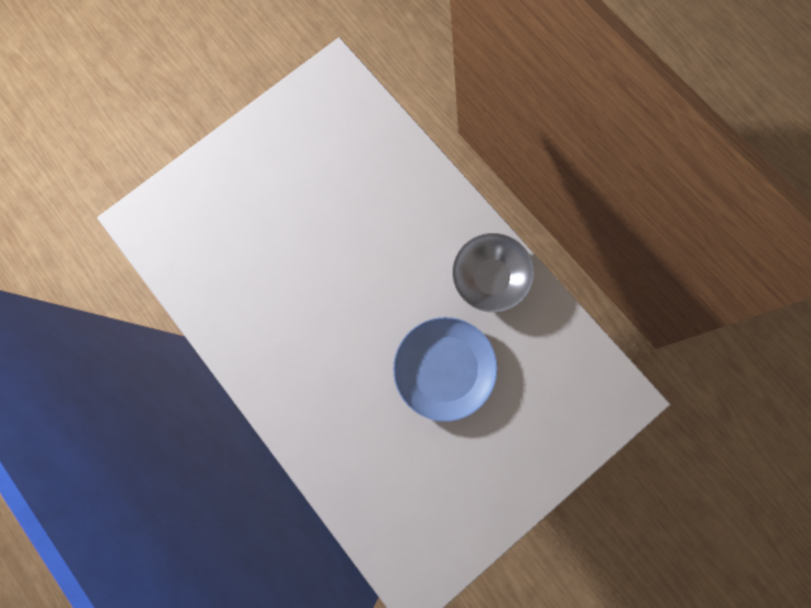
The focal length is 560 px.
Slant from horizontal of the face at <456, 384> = 0°
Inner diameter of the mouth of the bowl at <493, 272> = 13 centimetres
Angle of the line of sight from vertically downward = 13°
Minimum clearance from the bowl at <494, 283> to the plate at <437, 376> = 3 centimetres
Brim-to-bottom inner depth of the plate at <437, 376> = 2 centimetres
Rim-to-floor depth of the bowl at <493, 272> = 3 centimetres
